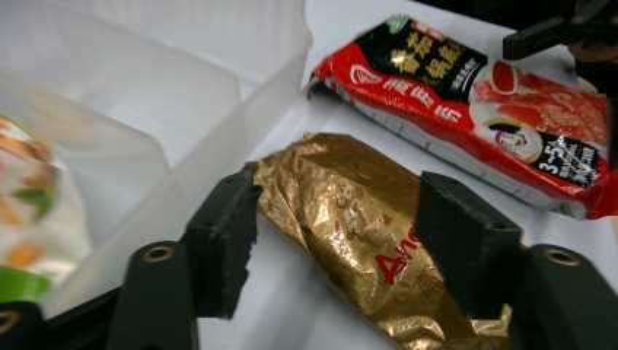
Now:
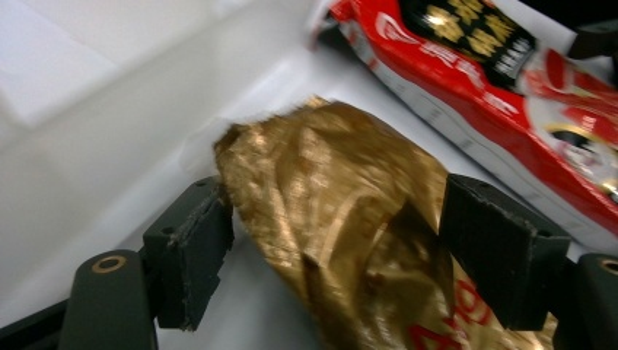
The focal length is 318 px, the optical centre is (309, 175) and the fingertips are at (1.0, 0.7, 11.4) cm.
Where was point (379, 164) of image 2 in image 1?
[345, 165]
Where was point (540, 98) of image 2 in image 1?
[482, 102]
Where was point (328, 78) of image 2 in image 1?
[322, 116]
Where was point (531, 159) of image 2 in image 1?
[473, 149]
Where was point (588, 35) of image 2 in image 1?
[512, 42]
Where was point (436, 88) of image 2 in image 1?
[396, 111]
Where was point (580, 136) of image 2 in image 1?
[511, 125]
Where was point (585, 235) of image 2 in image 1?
[526, 197]
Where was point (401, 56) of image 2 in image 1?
[367, 94]
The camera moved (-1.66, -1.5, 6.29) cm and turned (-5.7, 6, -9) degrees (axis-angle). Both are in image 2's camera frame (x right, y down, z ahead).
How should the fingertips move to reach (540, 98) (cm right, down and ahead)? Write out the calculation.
Same point in image 1: (482, 102)
Lens distortion: small
Without the rotation = (482, 102) rotated by (5.7, -6, 9) degrees = (456, 98)
Disparity in x = 456 - 540 = -84 px
Pixels from centre = 456 - 309 = 147 px
Depth = (focal length × move right - pixels from centre × move ahead) / disparity = (318 × (-1.66) - 147 × 6.29) / (-84) = (-527.88 - 924.63) / (-84) = -1452.51 / (-84) = 17.3 cm
Right of the camera = (x - centre x) × depth / focal length = (540 - 309) × 17.3 / 318 = 12.6 cm
Down from the camera = (y - centre y) × depth / focal length = (98 - 175) × 17.3 / 318 = -4.2 cm
From the fingertips = (right, down, depth) - fingertips = (12.6, -4.2, 17.3) - (1.0, 0.7, 11.4) = (11.6, -4.9, 5.9) cm
Between the fingers? no
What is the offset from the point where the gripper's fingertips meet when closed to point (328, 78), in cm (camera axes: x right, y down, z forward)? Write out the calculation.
Same point in image 1: (322, 116)
Lens distortion: small
Without the rotation = (322, 116) rotated by (5.7, -6, 9) degrees = (301, 83)
Disparity in x = 301 - 328 = -27 px
Pixels from centre = 301 - 309 = -8 px
Depth = (focal length × move right - pixels from centre × move ahead) / disparity = (318 × (-1.66) - (-8) × 6.29) / (-27) = (-527.88 - (-50.32)) / (-27) = -477.56 / (-27) = 17.7 cm
Right of the camera = (x - centre x) × depth / focal length = (328 - 309) × 17.7 / 318 = 1.1 cm
Down from the camera = (y - centre y) × depth / focal length = (78 - 175) × 17.7 / 318 = -5.4 cm
From the fingertips = (right, down, depth) - fingertips = (1.1, -5.4, 17.7) - (1.0, 0.7, 11.4) = (0.1, -6.1, 6.3) cm
Between the fingers? no
